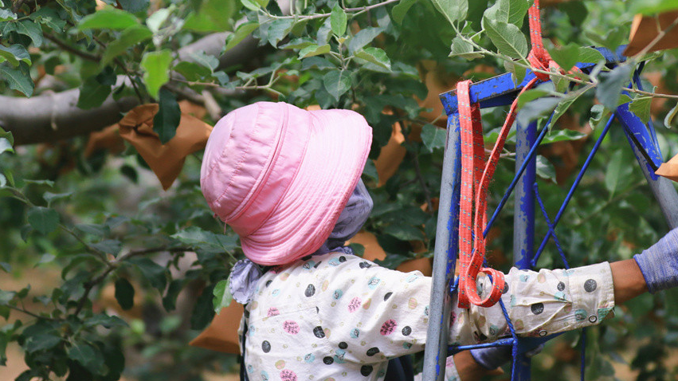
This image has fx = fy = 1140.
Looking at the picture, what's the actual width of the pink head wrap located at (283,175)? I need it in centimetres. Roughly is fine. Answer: ~28 centimetres
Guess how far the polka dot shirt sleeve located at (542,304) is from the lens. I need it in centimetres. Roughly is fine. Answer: ~184 centimetres
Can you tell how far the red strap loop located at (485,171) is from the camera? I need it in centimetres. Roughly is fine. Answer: ~189 centimetres
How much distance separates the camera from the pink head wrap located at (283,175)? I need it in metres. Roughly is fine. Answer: ~2.02 metres
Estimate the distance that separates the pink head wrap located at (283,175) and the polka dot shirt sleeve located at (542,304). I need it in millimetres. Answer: ~515 millimetres
